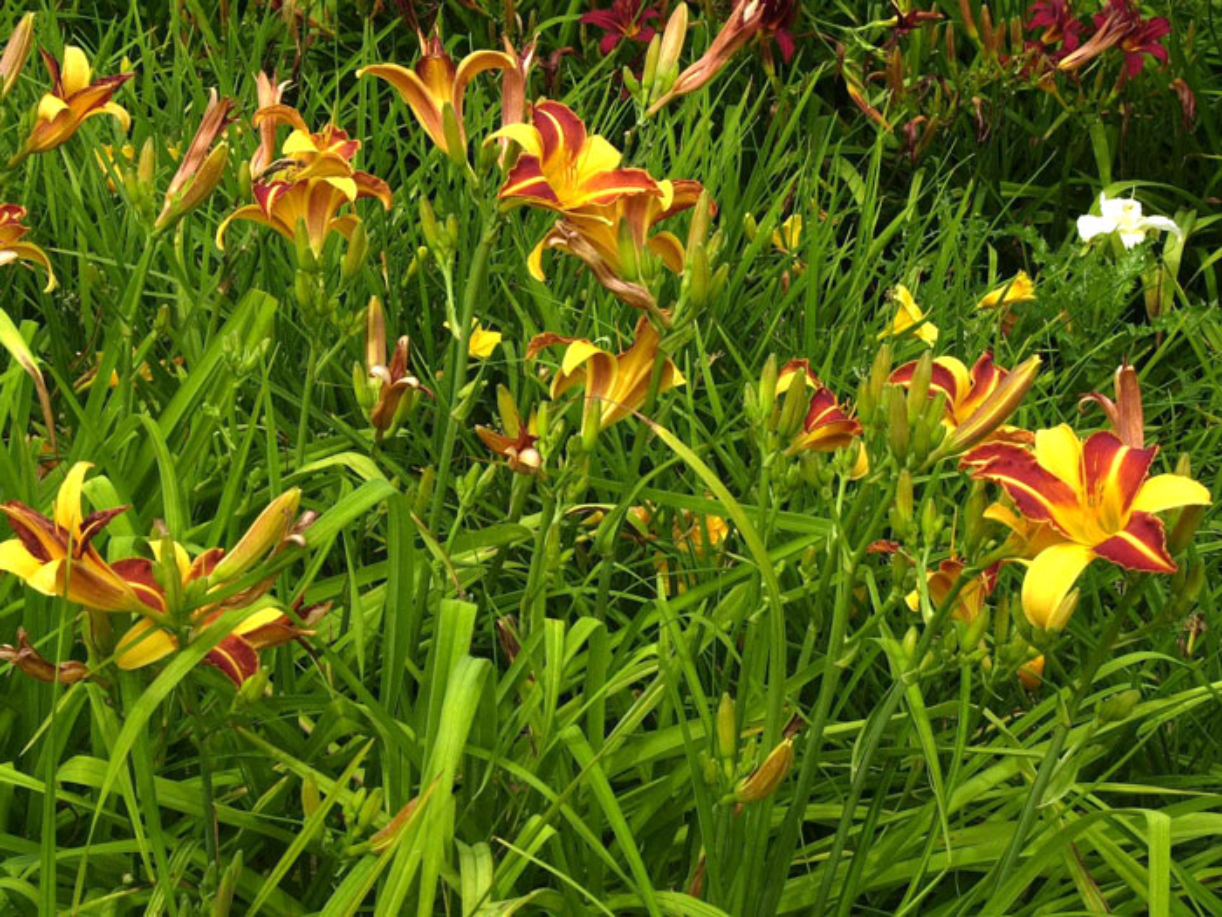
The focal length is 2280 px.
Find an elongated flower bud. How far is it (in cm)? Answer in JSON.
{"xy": [994, 409], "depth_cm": 144.4}
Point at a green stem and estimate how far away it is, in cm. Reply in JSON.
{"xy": [459, 362], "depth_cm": 165.4}
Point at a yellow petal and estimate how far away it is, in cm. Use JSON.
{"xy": [1053, 584], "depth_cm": 138.3}
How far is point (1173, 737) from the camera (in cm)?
197.5
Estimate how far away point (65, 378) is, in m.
2.108
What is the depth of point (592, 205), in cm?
160.3
